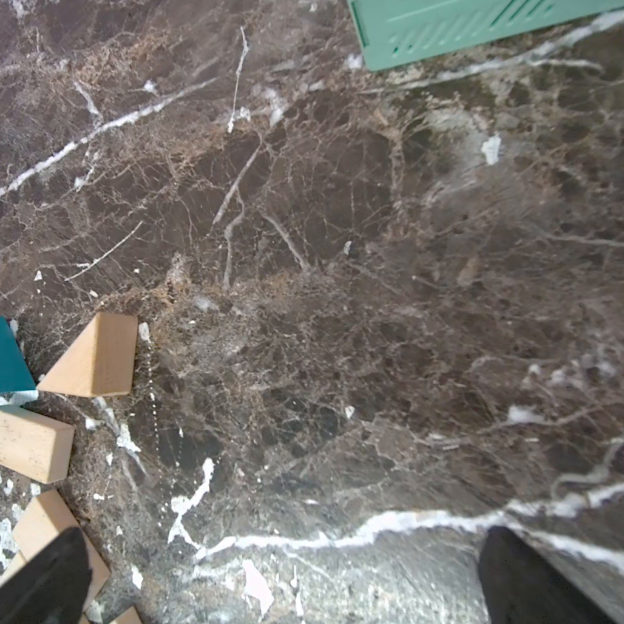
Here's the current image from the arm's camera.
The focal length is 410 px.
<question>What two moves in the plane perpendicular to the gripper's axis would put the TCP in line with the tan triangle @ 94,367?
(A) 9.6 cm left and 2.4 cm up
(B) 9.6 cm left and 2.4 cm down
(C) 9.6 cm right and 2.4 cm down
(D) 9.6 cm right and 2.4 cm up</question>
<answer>(B) 9.6 cm left and 2.4 cm down</answer>
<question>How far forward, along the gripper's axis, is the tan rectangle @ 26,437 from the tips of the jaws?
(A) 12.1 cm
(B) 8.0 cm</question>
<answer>(A) 12.1 cm</answer>
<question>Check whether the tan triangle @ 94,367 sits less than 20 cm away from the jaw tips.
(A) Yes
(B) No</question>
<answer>(A) Yes</answer>
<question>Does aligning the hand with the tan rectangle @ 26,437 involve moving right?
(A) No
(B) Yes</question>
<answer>(A) No</answer>
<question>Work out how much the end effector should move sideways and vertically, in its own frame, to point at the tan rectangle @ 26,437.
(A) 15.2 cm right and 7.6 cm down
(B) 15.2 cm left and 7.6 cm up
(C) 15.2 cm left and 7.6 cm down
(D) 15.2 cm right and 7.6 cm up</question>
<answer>(C) 15.2 cm left and 7.6 cm down</answer>
